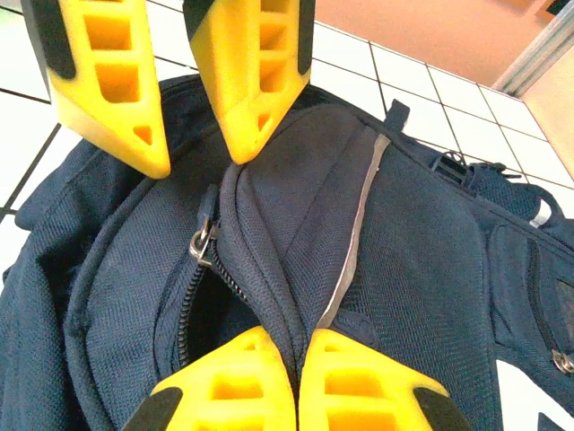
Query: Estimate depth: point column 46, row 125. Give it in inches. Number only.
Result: 10.0
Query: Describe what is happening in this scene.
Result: Two pairs of yellow gripper fingers are reaching toward a dark navy bag on a white tiled floor. The lower pair is pinching the fabric beside a partly open zipper, while the upper pair is near the top of the bag. An orange-pink wall is visible in the background.
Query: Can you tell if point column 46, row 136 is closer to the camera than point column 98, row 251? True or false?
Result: false
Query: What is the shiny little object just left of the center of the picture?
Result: It is a metal zipper pull.
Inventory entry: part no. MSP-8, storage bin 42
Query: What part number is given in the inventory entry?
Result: The part number is MSP-8.
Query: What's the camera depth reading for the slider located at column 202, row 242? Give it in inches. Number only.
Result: 4.2
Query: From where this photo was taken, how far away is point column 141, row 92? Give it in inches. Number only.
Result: 3.9
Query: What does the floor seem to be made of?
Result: Glossy tiles.
